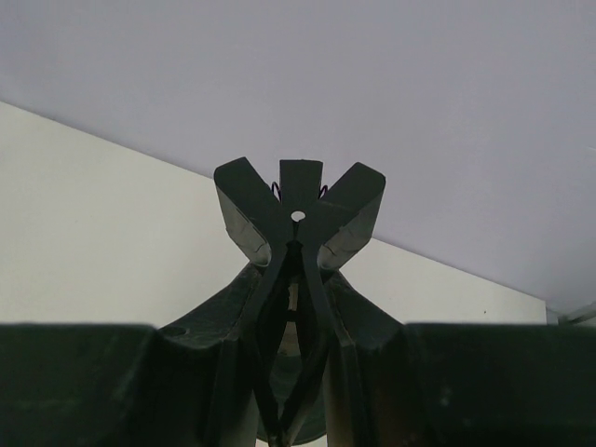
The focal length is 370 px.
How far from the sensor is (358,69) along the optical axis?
0.327 m

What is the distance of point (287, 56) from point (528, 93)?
210mm

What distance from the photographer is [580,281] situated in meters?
0.442

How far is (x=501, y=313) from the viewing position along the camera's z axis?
472mm

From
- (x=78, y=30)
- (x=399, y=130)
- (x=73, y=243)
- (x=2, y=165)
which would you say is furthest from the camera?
(x=2, y=165)

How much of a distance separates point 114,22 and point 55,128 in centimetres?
23.7

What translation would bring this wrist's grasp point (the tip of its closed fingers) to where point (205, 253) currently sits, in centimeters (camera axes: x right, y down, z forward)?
(-11.5, 2.0, 30.5)

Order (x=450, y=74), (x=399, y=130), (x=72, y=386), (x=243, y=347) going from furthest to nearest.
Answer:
(x=399, y=130)
(x=450, y=74)
(x=243, y=347)
(x=72, y=386)

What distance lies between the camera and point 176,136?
477mm

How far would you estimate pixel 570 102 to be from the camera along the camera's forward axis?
291mm

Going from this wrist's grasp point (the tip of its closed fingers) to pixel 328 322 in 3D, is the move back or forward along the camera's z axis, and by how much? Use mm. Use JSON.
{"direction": "back", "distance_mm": 75}

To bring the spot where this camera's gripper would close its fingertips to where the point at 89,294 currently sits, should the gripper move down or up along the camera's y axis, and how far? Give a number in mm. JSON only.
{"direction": "down", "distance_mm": 63}

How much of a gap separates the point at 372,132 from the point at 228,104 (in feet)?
0.536

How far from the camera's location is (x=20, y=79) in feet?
1.605

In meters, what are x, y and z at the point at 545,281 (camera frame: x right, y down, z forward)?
(0.315, 0.075, 0.463)

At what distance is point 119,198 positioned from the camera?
1.573ft

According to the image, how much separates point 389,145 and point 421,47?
10.6 cm

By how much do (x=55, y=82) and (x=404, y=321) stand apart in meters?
0.543

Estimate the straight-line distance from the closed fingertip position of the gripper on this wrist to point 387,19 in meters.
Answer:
0.238

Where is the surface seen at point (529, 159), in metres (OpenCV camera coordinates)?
(0.217, -0.060, 0.341)

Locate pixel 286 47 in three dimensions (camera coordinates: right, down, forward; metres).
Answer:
(-0.012, -0.161, 0.334)

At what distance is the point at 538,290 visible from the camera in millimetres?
481

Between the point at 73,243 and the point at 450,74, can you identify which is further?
the point at 73,243

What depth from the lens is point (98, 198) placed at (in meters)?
0.475

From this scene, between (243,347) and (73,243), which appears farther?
(73,243)

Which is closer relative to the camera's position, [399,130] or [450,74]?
[450,74]

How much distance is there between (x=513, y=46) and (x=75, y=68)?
469mm
